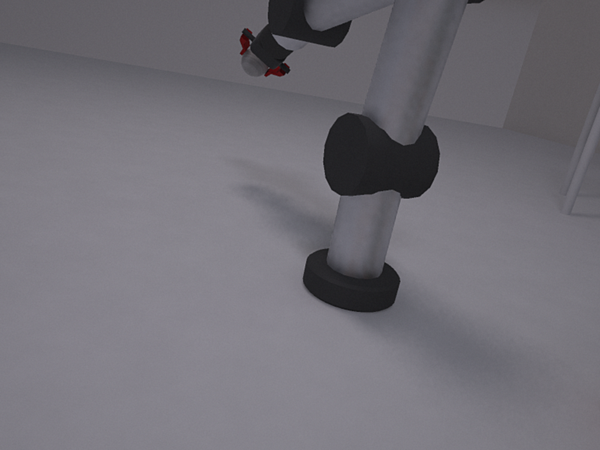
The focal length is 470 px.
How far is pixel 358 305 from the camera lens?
1.907 ft

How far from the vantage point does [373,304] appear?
0.586 meters

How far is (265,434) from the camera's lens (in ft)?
1.213

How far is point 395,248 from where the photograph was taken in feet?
2.751

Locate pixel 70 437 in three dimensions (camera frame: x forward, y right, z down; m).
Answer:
(0.334, -0.162, 0.150)

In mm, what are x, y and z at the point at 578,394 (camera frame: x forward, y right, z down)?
(505, 297, 180)

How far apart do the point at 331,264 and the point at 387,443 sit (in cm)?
26.4

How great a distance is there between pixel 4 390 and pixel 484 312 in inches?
22.15

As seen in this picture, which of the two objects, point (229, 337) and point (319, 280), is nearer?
point (229, 337)

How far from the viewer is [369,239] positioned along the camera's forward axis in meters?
0.582

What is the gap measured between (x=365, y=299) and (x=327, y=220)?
354mm

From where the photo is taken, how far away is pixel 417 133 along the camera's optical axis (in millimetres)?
547

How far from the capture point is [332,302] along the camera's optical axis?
1.924 ft

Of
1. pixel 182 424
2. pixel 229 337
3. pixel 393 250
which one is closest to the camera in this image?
pixel 182 424

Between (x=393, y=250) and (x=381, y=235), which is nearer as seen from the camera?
(x=381, y=235)

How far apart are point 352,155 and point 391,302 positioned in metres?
0.198

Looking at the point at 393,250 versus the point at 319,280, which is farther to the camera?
the point at 393,250

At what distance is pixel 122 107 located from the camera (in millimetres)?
1781

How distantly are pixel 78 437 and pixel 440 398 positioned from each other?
31.5 cm

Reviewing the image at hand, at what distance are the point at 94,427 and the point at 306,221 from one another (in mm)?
589

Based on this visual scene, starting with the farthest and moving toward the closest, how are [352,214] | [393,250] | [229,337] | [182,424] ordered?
[393,250]
[352,214]
[229,337]
[182,424]

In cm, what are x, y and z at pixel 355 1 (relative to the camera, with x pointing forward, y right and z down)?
(60.7, 7.1, -28.6)

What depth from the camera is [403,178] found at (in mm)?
555
